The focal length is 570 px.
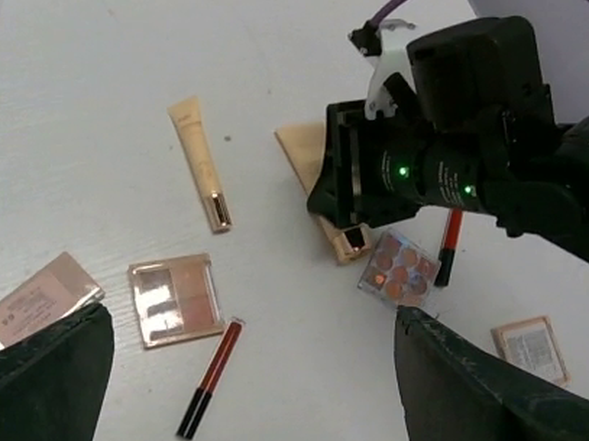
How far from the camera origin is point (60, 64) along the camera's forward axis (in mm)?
496

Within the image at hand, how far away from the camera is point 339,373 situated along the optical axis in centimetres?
49.6

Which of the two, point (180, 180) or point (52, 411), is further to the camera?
point (180, 180)

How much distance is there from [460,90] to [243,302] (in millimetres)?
250

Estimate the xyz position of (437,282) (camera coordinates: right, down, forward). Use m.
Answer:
(0.141, 0.062, 0.565)

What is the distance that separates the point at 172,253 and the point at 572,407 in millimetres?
420

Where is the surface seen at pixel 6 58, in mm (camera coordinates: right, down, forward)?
(-245, -138, 479)

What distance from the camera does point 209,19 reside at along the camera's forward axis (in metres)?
0.576

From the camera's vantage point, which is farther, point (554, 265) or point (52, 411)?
point (554, 265)

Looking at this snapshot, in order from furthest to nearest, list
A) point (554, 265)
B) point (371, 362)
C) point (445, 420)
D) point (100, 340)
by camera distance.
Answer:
point (554, 265)
point (371, 362)
point (100, 340)
point (445, 420)

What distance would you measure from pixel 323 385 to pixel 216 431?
10.2 centimetres

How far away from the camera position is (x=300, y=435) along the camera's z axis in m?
0.463

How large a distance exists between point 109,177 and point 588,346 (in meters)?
0.524

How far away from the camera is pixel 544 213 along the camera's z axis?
0.317 m

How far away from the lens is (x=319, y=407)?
18.81 inches

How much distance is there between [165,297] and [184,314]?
2.1 centimetres

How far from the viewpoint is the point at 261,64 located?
0.582 meters

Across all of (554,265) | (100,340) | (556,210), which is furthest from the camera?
(554,265)

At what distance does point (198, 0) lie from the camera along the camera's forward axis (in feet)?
1.902

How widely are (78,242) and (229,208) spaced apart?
0.133 metres

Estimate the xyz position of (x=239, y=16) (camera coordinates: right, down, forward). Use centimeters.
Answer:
(-5.7, -20.9, 59.3)

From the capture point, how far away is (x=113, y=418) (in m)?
0.413

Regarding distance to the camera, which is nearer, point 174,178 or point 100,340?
point 100,340
